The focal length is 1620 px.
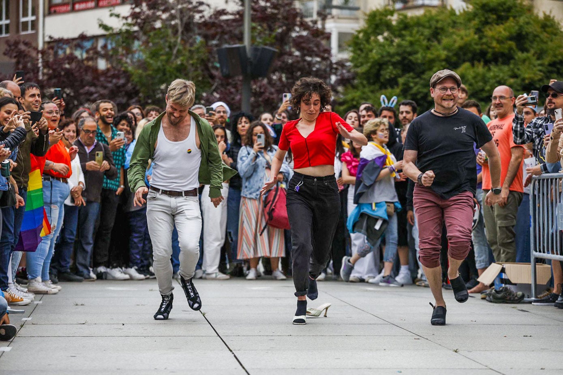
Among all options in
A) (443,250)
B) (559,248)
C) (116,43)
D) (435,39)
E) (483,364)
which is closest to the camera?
(483,364)

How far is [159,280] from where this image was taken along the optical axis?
47.6 feet

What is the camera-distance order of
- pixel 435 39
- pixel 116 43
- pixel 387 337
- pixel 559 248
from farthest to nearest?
pixel 435 39 > pixel 116 43 > pixel 559 248 > pixel 387 337

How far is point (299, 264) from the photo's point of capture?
14.0 m

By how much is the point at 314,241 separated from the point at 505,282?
156 inches

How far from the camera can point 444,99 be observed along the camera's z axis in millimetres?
14160

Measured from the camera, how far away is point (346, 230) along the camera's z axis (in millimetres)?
23128

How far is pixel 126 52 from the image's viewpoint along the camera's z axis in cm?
5184

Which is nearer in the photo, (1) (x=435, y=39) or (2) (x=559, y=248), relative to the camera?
(2) (x=559, y=248)

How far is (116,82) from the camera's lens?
166ft

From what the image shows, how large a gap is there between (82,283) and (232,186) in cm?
328

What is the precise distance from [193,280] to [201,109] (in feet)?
8.08

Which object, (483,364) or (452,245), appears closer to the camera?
(483,364)

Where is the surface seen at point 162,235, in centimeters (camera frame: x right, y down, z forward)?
(-105, 42, 1430)

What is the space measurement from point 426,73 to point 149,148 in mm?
47375

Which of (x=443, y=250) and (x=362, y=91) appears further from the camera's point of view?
(x=362, y=91)

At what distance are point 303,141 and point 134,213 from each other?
8523 mm

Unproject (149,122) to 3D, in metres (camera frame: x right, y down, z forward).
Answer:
(-1.17, -0.57, 14.44)

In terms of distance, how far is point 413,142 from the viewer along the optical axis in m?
14.4

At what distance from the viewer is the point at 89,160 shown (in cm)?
2117

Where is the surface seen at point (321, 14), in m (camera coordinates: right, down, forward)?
(1.45, -6.33, 59.38)

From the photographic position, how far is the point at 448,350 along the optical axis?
11606 millimetres

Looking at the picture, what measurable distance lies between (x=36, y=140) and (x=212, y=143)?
2482 mm
